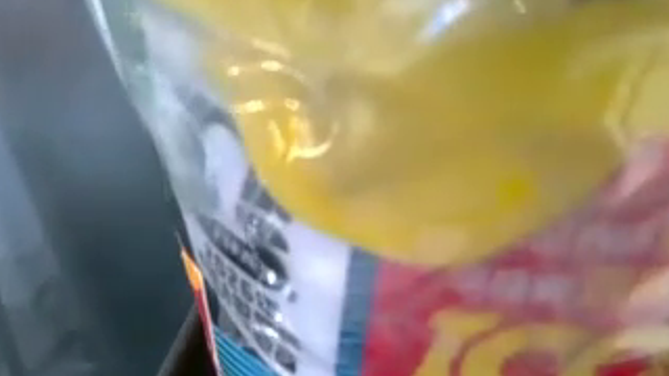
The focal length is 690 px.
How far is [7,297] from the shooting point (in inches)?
11.85

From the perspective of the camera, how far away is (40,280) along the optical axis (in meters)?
0.307

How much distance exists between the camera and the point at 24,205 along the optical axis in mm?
337

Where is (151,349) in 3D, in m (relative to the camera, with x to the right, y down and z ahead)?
(-0.077, 0.069, 0.281)

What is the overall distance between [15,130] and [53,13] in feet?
0.352

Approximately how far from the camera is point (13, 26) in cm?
43.6

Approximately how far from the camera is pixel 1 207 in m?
0.336

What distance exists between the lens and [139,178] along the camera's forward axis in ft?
1.137

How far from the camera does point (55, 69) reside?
0.406 metres

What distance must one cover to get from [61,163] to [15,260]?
6.2cm

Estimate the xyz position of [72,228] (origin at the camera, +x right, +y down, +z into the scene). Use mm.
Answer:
(-127, 20, 326)

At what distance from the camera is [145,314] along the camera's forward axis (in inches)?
11.54

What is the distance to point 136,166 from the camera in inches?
13.91

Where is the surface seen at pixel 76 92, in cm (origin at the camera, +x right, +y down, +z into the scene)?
(-14.7, -5.4, 39.2)
